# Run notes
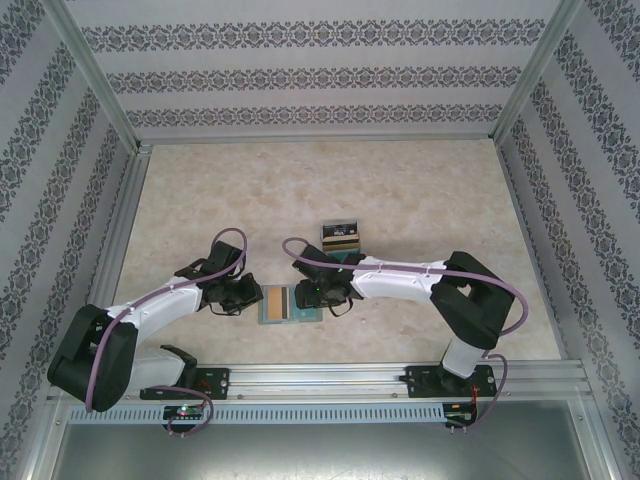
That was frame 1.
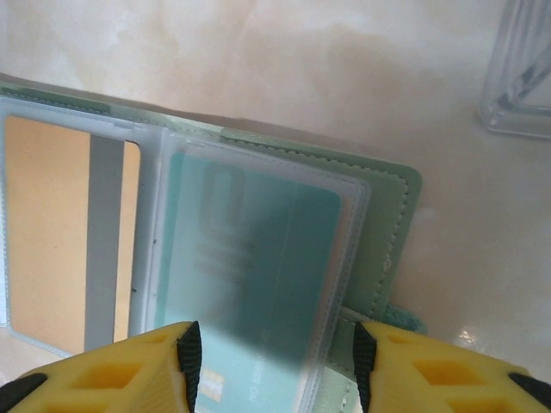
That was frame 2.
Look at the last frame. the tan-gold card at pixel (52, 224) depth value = 12.1 cm
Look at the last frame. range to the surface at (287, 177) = 9.6 cm
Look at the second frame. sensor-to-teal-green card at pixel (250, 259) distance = 10.5 cm
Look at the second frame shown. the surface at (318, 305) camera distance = 9.9 cm
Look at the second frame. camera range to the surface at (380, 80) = 9.0 cm
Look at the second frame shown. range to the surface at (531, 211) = 8.6 cm
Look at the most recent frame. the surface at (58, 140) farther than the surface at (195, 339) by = 2.2 cm
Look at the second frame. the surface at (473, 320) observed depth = 9.6 cm
